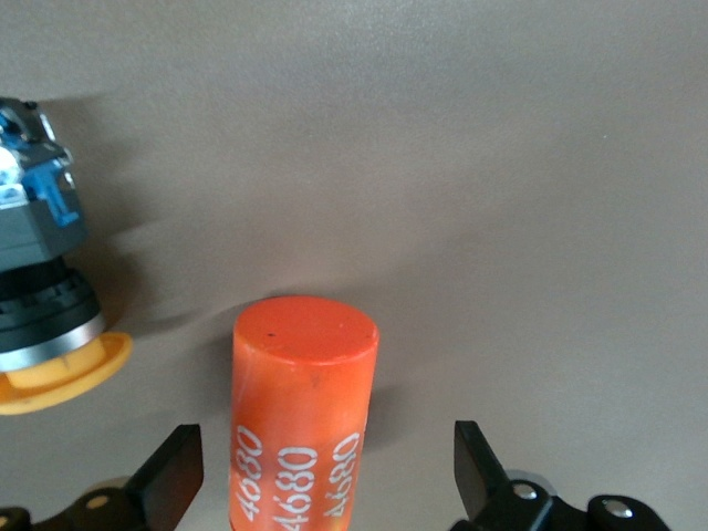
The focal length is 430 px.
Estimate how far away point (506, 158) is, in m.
0.157
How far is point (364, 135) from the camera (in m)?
0.142
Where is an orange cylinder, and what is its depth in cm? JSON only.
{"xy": [303, 349], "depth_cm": 12.3}
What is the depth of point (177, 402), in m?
0.160
